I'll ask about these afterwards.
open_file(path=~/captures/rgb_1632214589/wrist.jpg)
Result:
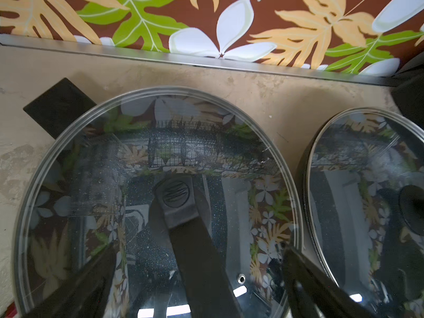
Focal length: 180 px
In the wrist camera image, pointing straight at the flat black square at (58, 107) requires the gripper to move up.
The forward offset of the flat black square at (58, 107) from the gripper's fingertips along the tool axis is nineteen centimetres.
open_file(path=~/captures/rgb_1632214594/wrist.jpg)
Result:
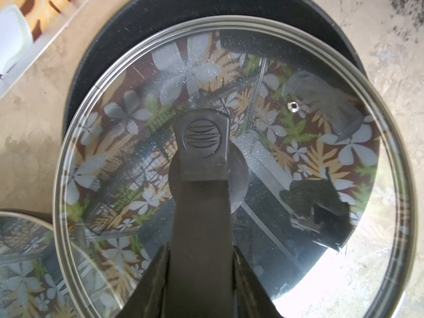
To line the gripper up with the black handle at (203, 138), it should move zero centimetres to the right and five centimetres up.
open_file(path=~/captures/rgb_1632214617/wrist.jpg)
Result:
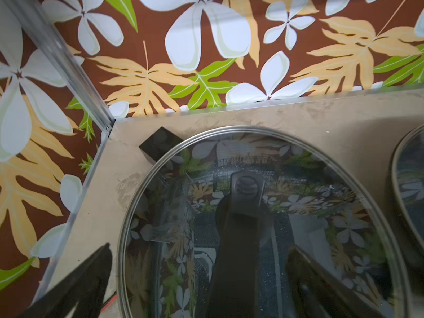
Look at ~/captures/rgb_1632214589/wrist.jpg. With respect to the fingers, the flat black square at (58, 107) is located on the left.
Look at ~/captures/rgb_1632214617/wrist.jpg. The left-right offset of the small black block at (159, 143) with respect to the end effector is nine centimetres to the left.
